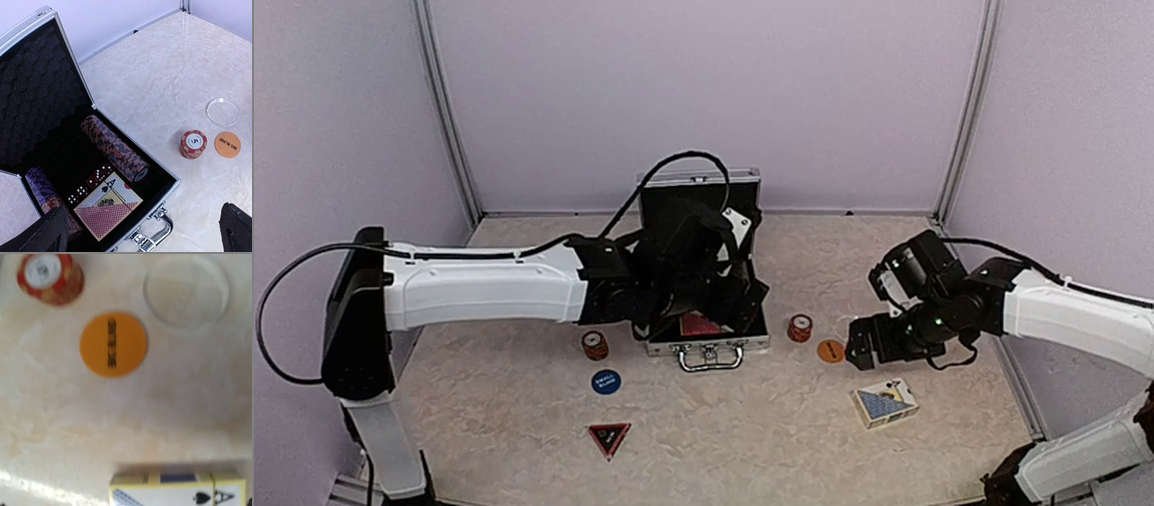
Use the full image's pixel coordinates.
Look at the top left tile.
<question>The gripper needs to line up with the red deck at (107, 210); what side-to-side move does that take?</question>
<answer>Compared with the fingertips, the red deck at (107, 210) sits off to the side by 1.9 inches left.</answer>
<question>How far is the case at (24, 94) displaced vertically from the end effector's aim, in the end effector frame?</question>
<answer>In the gripper frame, the vertical correction needed to align with the case at (24, 94) is 1.3 inches up.</answer>
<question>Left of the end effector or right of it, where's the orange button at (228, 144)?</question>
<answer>To center on the orange button at (228, 144), the arm must translate right.</answer>
